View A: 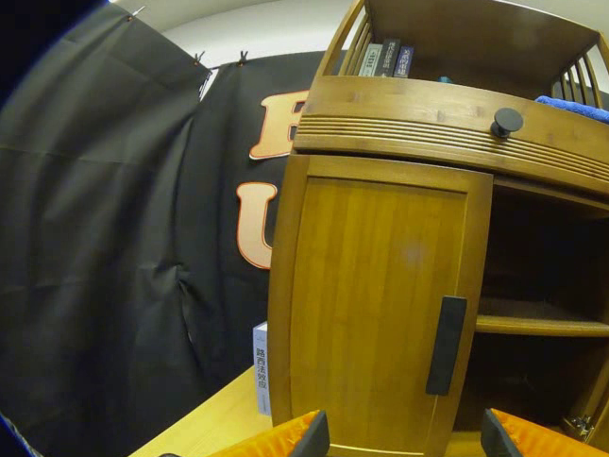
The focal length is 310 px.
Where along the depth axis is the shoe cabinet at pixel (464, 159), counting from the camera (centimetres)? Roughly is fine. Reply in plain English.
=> The camera depth at the shoe cabinet at pixel (464, 159) is 33 centimetres.
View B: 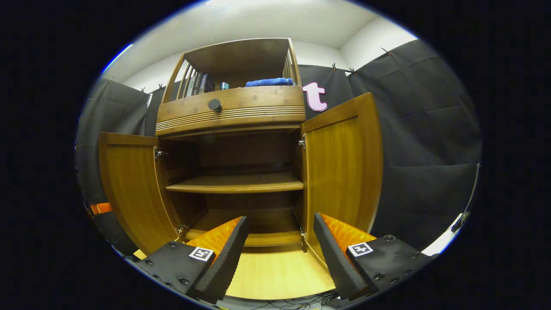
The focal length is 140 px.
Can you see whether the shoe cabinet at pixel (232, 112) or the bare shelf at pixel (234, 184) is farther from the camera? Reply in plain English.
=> Of the two, the shoe cabinet at pixel (232, 112) and the bare shelf at pixel (234, 184), the farther is the bare shelf.
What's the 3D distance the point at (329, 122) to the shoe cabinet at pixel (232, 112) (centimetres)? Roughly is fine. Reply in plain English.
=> The point at (329, 122) and the shoe cabinet at pixel (232, 112) are 30 centimetres apart.
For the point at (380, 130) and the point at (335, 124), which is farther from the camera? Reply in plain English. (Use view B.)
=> Between the point at (335, 124) and the point at (380, 130), the one that lies farther from the camera is the point at (335, 124).
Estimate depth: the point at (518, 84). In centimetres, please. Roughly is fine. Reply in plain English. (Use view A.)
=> The point at (518, 84) is at a depth of 59 centimetres.
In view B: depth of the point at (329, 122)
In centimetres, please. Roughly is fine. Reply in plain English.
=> The distance between the lens and the point at (329, 122) is 28 centimetres.
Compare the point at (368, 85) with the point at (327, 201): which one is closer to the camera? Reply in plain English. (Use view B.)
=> Depth-wise, of the point at (368, 85) and the point at (327, 201), the nearer is the point at (327, 201).
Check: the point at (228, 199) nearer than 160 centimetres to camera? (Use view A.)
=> yep
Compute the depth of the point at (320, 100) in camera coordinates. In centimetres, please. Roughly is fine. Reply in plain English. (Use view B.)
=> The distance between the lens and the point at (320, 100) is 102 centimetres.
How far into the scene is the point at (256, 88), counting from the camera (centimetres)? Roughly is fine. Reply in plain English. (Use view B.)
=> Looking through the camera, the point at (256, 88) is about 42 centimetres away.
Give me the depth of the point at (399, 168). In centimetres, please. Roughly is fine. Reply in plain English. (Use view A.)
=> Seen from the camera, the point at (399, 168) lies at a depth of 35 centimetres.
